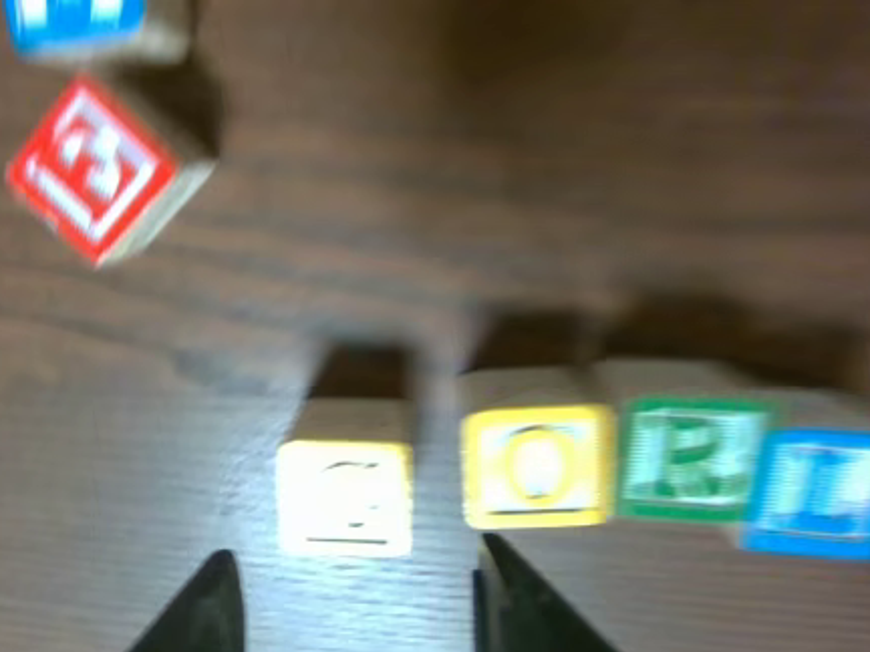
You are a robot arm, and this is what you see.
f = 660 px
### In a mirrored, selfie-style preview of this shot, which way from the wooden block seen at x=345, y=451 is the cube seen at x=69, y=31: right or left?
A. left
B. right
B.

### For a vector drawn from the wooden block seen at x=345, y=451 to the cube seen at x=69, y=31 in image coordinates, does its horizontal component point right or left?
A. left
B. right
A.

